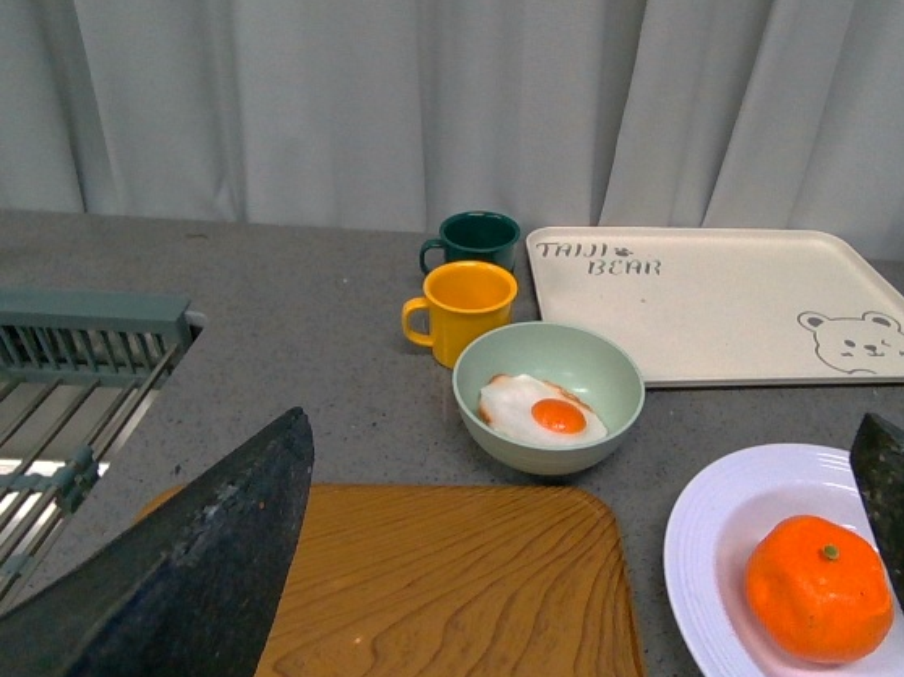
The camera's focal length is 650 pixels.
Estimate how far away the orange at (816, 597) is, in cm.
35.8
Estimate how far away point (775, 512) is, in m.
0.418
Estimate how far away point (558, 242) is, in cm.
74.5
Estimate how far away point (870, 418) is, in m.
0.095
